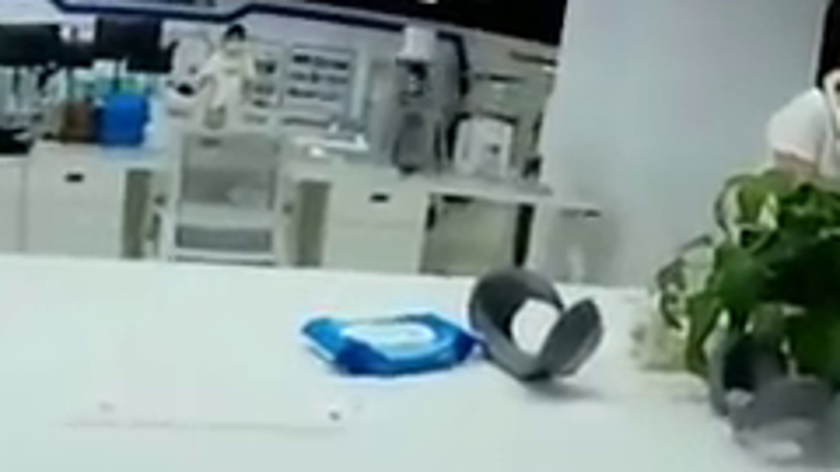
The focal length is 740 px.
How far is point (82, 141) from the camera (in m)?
3.04
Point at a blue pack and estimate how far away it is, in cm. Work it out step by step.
Pixel: (379, 347)
Edges: (313, 346), (474, 346)
Size in the image = 474 - 313 = 161 px
Real size ≈ 18.2 cm
Distance = focal length * real size / size in the image = 740 * 18.2 / 161 = 83.7 cm
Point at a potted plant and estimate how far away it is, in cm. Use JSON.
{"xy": [792, 305], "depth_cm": 77.6}
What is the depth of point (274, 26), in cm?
558.0
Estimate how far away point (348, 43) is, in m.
5.80
